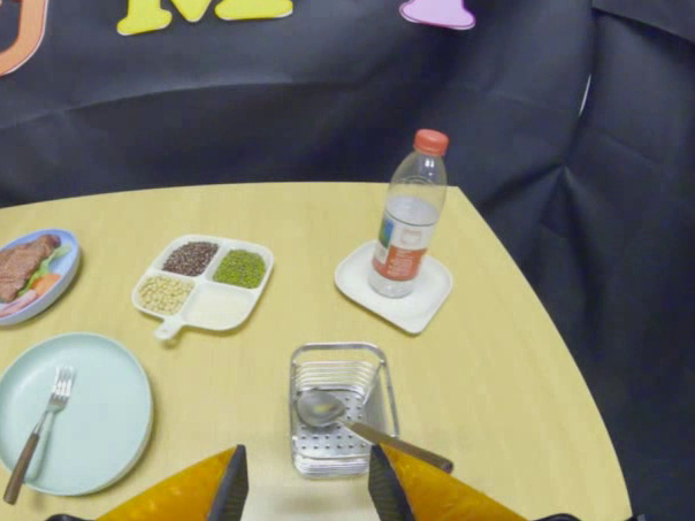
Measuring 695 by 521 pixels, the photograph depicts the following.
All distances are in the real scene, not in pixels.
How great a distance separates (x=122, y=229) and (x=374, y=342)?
0.467 meters

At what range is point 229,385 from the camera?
1.115 feet

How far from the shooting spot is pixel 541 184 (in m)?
0.821

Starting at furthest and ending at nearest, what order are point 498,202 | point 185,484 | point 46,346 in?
point 498,202
point 46,346
point 185,484

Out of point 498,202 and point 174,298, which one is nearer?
point 174,298

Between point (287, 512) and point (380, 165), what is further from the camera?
point (380, 165)

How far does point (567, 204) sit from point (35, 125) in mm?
1253

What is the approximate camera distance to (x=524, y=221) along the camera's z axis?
2.923 ft

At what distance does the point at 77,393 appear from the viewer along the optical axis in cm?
28.9

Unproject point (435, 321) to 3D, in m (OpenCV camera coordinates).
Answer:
(0.107, 0.083, 0.435)

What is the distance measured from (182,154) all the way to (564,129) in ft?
2.857

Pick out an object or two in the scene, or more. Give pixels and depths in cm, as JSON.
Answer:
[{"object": "holder", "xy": [337, 445], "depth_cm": 28.8}, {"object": "table", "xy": [495, 411], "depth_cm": 33.0}, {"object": "plate", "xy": [98, 422], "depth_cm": 26.8}, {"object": "fork", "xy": [38, 434], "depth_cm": 22.6}]

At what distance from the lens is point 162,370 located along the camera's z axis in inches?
13.48

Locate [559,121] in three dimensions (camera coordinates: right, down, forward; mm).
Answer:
(507, -390, 714)

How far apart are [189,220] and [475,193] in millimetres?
647

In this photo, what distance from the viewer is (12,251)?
40.3 centimetres

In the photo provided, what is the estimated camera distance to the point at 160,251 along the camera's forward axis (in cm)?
50.7

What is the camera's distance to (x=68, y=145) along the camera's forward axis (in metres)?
0.602
